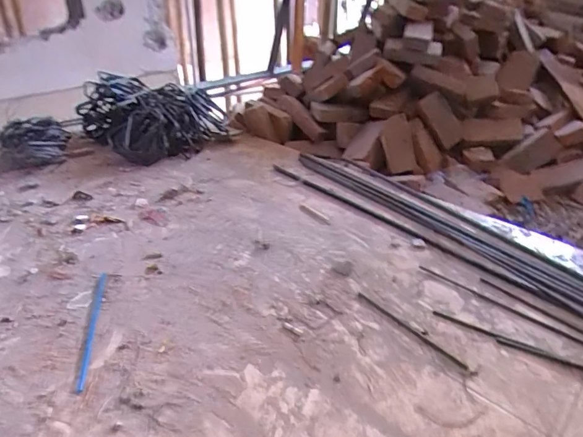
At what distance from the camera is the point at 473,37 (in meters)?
1.376

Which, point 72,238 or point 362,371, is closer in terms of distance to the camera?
point 362,371

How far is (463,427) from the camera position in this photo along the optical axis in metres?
0.553

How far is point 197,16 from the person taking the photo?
7.068 ft

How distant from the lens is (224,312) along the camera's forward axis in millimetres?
734

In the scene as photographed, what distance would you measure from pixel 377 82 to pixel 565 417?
3.231ft

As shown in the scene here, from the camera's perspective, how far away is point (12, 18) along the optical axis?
1995mm

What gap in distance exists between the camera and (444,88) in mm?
1269

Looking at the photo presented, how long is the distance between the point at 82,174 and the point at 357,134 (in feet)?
2.687

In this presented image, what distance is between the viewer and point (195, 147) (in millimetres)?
1308

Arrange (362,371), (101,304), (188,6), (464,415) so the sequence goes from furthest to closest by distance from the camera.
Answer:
(188,6) → (101,304) → (362,371) → (464,415)

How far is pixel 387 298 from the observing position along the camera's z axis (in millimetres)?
765

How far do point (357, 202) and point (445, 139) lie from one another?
500mm

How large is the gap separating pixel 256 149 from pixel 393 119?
17.01 inches

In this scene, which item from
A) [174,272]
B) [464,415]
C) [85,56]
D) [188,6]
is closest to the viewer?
[464,415]

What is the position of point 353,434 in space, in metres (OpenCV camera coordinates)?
(0.080, 0.276, 0.545)

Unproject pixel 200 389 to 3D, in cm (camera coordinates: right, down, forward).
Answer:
(-12.9, 24.2, 60.5)

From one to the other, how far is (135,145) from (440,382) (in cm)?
98.1

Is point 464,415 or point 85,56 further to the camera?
point 85,56

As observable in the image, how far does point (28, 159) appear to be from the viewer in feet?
3.660

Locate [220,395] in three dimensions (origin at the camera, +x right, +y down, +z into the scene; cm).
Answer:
(-10.0, 24.8, 59.8)

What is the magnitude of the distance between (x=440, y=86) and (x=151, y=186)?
0.868 metres

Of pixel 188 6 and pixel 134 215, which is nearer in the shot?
pixel 134 215
